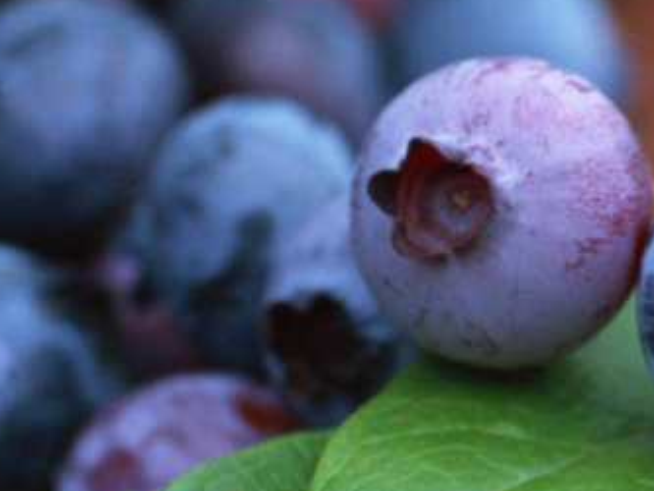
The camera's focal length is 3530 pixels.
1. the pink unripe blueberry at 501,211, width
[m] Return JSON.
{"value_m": 0.015}
